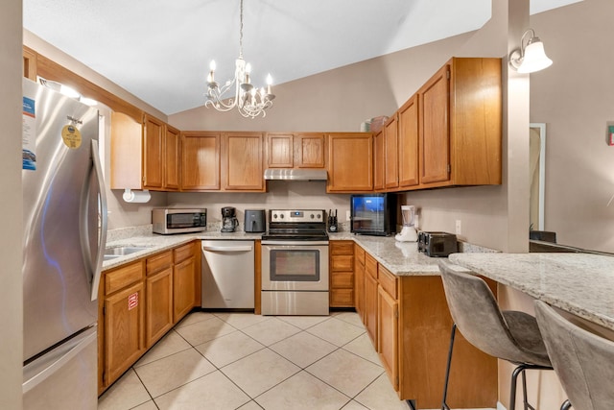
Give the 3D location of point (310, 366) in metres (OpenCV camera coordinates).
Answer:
(0.03, 1.27, 1.93)

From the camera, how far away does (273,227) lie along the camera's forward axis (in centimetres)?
321

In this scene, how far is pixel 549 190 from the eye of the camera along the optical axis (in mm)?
1501

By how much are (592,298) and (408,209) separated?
79.6 inches

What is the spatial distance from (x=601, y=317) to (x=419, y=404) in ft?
4.27

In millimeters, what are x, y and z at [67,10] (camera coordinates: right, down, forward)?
(-1556, -1266, 1596)

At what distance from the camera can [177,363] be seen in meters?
1.96

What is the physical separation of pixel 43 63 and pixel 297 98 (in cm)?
263

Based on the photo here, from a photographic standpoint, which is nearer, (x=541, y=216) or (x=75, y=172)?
(x=75, y=172)

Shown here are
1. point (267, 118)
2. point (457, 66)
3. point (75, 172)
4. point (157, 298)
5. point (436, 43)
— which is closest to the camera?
point (75, 172)

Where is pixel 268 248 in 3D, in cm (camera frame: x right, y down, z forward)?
(-45, 50, 283)

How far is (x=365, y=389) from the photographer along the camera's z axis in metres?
1.70

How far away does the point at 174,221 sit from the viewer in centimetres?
290

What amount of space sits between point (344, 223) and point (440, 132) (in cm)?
207

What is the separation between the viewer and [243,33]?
2326mm

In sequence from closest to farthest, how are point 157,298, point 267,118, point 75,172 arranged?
point 75,172
point 157,298
point 267,118

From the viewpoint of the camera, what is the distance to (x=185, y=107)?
3.41 meters

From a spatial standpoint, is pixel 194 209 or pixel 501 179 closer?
pixel 501 179

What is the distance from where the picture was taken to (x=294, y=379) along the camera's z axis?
5.87ft

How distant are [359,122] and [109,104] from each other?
2840 mm

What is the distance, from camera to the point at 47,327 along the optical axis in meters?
1.04

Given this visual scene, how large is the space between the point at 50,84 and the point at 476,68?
248 cm

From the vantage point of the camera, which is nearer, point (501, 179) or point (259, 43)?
point (501, 179)
